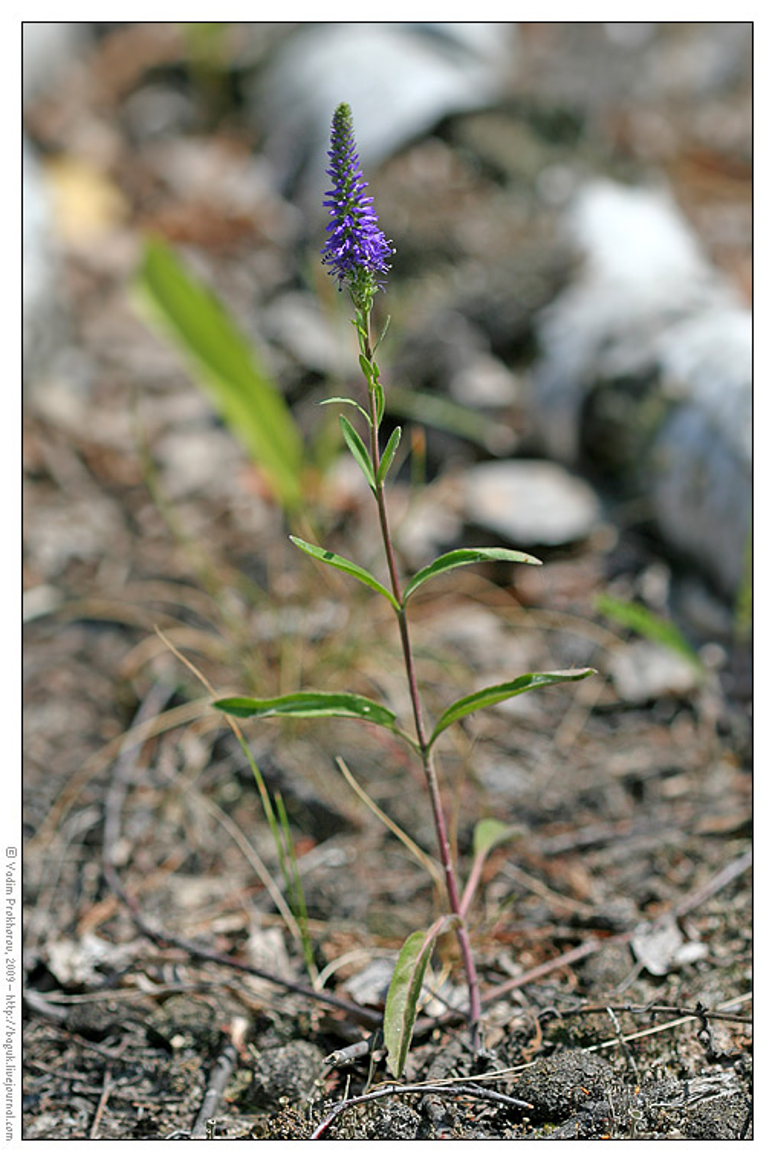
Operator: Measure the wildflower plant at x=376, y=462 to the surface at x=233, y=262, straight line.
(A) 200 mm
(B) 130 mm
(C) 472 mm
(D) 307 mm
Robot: C
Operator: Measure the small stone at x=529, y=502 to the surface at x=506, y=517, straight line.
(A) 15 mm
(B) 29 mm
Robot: A
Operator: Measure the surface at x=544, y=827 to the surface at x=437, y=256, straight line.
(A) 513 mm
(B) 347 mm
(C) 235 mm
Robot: B
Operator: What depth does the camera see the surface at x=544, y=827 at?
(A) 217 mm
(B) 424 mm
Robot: B
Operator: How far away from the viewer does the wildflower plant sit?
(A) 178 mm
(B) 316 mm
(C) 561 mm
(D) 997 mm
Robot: B
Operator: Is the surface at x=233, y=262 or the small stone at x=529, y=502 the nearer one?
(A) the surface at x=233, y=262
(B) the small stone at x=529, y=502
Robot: B
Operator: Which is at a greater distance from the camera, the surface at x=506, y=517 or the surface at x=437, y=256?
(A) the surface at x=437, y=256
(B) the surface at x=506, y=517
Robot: A
